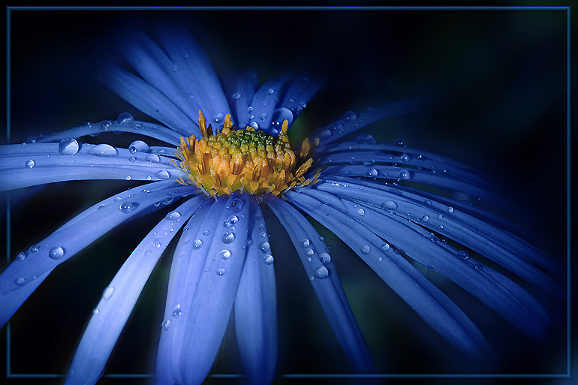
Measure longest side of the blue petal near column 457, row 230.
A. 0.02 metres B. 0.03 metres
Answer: A
